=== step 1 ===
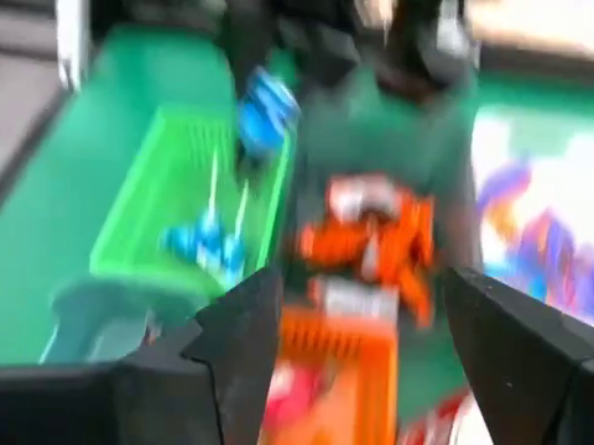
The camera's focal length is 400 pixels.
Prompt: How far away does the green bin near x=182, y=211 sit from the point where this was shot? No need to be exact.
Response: 36 cm

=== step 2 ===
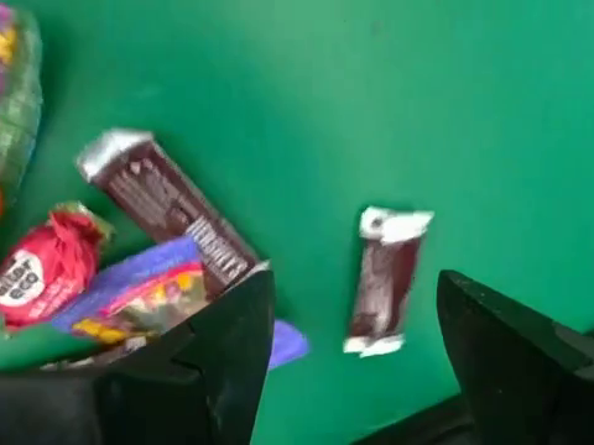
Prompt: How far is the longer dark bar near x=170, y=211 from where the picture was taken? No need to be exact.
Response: 17 cm

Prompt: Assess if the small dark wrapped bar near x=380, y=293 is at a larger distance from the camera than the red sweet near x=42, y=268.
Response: Yes

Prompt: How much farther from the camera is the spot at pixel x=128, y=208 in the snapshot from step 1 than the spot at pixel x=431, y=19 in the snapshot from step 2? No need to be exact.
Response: 14 cm

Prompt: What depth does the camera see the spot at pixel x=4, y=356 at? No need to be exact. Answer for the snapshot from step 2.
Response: 18 cm

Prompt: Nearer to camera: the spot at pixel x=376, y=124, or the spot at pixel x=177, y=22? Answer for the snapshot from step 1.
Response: The spot at pixel x=376, y=124

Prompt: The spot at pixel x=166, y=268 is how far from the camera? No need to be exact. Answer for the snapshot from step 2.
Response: 17 cm

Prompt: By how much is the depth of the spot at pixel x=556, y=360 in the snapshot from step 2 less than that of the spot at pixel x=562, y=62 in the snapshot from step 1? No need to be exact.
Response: 43 cm

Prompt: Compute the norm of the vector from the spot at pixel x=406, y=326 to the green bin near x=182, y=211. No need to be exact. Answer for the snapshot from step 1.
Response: 21 cm

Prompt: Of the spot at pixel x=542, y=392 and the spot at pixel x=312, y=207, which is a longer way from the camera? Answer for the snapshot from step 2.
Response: The spot at pixel x=312, y=207

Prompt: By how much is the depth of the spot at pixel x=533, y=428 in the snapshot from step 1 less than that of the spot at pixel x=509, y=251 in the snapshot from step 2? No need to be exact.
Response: 15 cm

